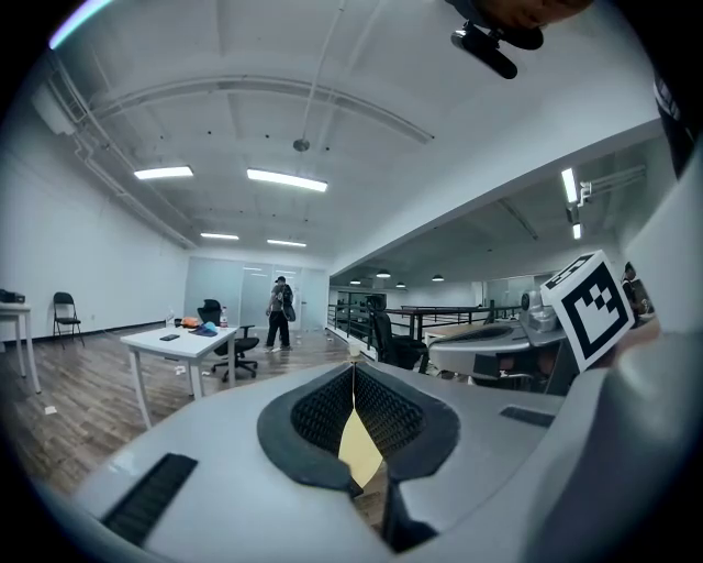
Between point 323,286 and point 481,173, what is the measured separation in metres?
5.863

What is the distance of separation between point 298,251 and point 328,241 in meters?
1.292

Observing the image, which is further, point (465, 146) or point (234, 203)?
point (234, 203)

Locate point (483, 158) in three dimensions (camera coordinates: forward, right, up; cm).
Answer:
(121.6, 137.6, 127.3)

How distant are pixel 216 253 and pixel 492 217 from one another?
8959 mm

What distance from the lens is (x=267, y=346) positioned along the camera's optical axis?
11.057ft

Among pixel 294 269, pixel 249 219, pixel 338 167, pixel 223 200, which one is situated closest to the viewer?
pixel 338 167

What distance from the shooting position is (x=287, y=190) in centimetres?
363.7

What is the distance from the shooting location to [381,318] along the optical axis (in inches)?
54.13

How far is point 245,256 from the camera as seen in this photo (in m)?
5.481

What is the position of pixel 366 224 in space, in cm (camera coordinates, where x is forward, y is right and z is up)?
(376.5, 34.8, 131.9)

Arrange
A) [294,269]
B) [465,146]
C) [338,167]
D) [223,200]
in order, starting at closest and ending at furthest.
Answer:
[465,146] < [338,167] < [223,200] < [294,269]

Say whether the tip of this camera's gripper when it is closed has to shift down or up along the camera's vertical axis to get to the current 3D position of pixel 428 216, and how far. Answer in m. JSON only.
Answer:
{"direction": "up", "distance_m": 0.914}

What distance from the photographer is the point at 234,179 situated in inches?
119.59

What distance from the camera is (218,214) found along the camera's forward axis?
14.637 feet

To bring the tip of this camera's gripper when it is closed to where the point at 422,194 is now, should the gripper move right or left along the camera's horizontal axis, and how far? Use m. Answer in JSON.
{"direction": "right", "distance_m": 1.003}

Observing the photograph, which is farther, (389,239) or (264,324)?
(264,324)

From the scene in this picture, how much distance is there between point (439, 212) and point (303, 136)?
1.904 metres

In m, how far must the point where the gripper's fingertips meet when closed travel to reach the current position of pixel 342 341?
4.621

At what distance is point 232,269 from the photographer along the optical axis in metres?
5.241

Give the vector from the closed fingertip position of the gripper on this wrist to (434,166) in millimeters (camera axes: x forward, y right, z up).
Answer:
(1757, 1124, 1620)

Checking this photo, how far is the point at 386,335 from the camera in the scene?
1321 millimetres

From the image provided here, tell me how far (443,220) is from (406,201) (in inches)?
30.34

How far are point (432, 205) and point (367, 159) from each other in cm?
163.1

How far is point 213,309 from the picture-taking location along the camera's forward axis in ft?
6.668

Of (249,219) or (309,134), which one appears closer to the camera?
(309,134)

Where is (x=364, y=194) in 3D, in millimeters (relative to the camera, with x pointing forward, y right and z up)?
(3733, 305, 2103)
